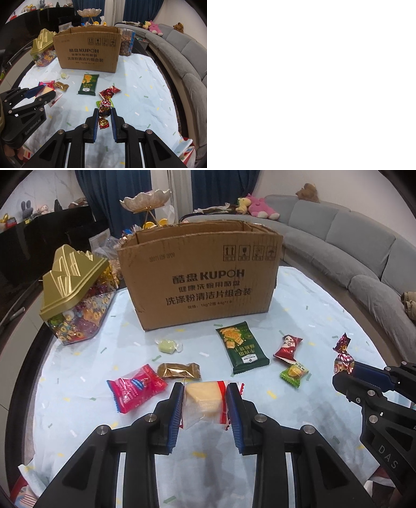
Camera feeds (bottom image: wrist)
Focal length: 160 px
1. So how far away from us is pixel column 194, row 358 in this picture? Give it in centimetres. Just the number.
22.9
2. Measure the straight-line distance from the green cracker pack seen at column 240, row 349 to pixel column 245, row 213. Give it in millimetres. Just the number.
2465
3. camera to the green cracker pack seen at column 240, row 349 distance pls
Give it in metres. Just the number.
0.223
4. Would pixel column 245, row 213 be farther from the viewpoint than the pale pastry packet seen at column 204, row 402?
yes
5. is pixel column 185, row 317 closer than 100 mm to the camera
no
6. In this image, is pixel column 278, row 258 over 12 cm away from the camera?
yes
